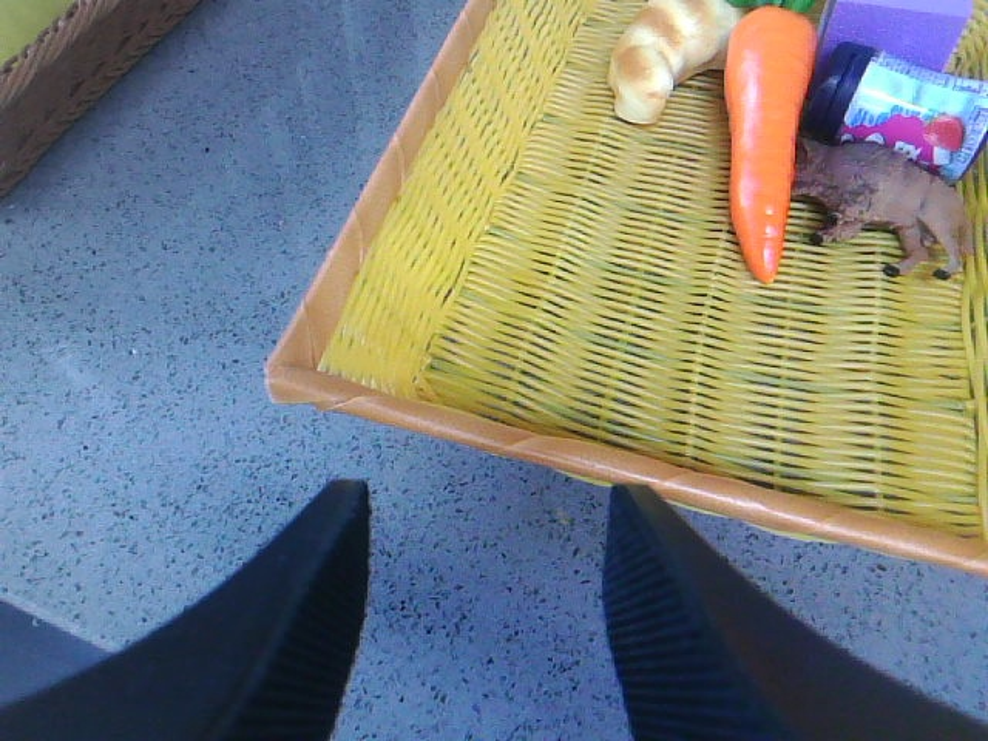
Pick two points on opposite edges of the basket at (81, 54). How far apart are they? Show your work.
Actual size ≈ 4.2 cm
Opposite edges: (39, 38), (97, 97)
Size in pixels = sqrt((97 - 39)^2 + (97 - 38)^2) = 83 px
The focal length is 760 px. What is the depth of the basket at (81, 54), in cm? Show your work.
Depth = focal length * actual size / size in pixels = 760 * 4.2 / 83 = 38.5 cm
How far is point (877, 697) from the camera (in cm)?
6.4
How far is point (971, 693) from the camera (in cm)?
26.1
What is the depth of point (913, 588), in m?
0.280
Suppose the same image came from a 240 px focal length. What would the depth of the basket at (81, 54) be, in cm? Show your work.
Depth = focal length * actual size / size in pixels = 240 * 4.2 / 83 = 12.1 cm
